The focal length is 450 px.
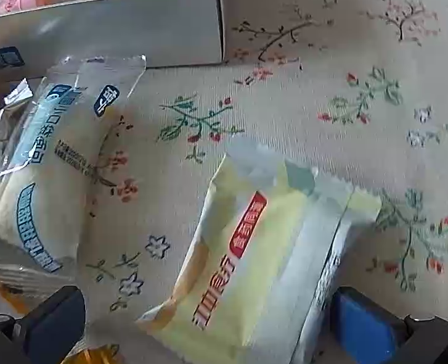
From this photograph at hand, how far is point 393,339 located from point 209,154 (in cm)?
12.4

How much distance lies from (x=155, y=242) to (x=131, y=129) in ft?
0.205

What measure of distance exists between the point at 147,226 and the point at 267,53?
0.120 m

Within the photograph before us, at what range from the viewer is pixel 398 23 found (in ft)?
0.856

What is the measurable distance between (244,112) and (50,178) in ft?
0.316

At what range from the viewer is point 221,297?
0.140 m

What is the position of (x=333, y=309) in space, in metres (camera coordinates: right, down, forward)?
(0.034, 0.039, 0.135)

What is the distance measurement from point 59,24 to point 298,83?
125 mm

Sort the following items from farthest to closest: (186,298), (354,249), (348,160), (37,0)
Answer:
(37,0) > (348,160) > (354,249) > (186,298)

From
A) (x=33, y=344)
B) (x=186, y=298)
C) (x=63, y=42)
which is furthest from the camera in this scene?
(x=63, y=42)

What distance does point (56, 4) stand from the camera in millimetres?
202

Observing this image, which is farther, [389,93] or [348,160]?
[389,93]

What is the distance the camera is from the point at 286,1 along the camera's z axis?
27.6 centimetres

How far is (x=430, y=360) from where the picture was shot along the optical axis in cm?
7.4

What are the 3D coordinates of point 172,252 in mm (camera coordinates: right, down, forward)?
(-20, 27, 173)

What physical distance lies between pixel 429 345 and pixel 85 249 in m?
0.135

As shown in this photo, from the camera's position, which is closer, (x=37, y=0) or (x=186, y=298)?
(x=186, y=298)

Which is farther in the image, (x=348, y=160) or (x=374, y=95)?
(x=374, y=95)

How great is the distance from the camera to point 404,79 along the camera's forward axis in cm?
22.8

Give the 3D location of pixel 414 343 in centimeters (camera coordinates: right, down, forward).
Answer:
(3.8, 3.2, 8.2)

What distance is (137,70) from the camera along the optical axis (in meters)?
0.224

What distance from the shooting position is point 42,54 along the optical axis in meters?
0.225

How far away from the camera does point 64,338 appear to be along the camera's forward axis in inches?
4.36
